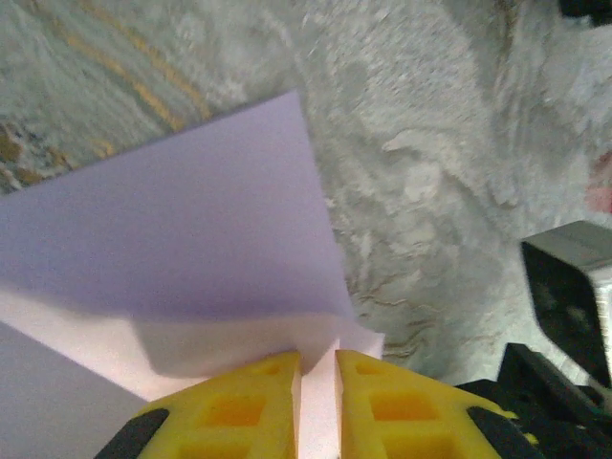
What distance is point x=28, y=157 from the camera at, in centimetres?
I'd estimate 6.4 cm.
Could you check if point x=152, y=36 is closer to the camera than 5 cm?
no
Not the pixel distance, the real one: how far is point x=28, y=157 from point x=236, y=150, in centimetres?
~4.1 cm
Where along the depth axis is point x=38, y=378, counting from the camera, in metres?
Maybe 0.070 m.
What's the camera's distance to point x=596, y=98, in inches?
That's 10.5 in.
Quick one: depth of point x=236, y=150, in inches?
Estimated at 3.5 in.
